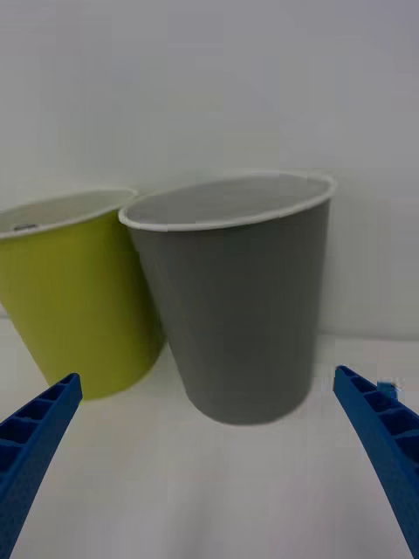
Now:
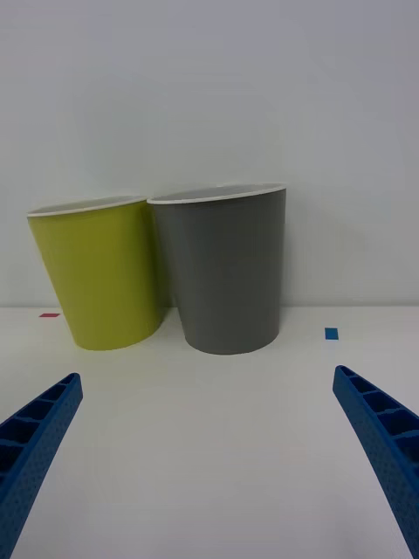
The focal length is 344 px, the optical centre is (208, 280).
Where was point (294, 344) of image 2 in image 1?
[334, 410]
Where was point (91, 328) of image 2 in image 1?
[62, 374]
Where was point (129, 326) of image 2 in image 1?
[112, 370]
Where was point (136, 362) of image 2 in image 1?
[118, 426]
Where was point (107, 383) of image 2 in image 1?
[76, 463]
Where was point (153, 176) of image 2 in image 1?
[142, 163]
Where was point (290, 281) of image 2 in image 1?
[328, 303]
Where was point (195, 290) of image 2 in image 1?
[191, 343]
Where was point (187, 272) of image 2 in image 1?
[179, 321]
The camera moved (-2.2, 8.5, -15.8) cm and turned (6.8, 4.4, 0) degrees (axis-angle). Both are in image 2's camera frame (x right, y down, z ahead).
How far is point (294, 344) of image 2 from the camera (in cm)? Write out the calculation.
In image 1: (334, 410)
Lens distortion: small
With the camera's turn undone = (334, 410) rotated by (-6.8, -4.4, 0) degrees = (311, 455)
Parallax in y = 455 - 344 = 111 px
Pixels from centre = 455 - 280 = 175 px
Depth = (focal length × move down - pixels from centre × move ahead) / parallax = (344 × 8.5 - 175 × (-15.8)) / 111 = (2924 - (-2765)) / 111 = 5689 / 111 = 51.3 cm
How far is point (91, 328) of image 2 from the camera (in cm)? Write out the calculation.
In image 1: (62, 374)
Lens distortion: small
With the camera's turn undone = (62, 374) rotated by (-6.8, -4.4, 0) degrees = (23, 424)
Parallax in y = 424 - 328 = 96 px
Pixels from centre = 424 - 280 = 144 px
Depth = (focal length × move down - pixels from centre × move ahead) / parallax = (344 × 8.5 - 144 × (-15.8)) / 96 = (2924 - (-2275.2)) / 96 = 5199.2 / 96 = 54.2 cm
